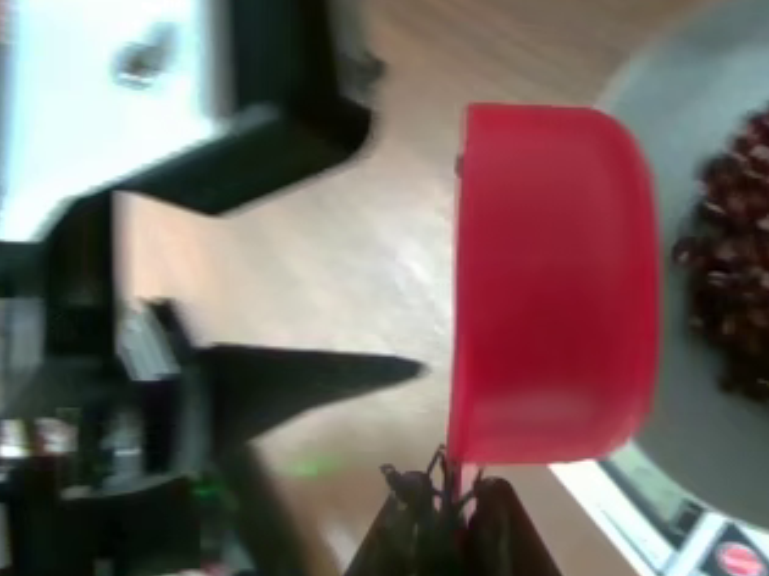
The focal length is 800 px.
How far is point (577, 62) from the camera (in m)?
0.327
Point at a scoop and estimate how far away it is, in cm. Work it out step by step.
Location: (557, 225)
Edges: (457, 282), (657, 290)
Size in the image = sqrt((657 - 457)^2 + (290 - 282)^2) = 200 px
True size ≈ 2.7 cm
Depth = focal length * true size / size in the image = 800 * 2.7 / 200 = 10.8 cm
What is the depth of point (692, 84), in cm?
20.6
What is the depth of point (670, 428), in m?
0.199
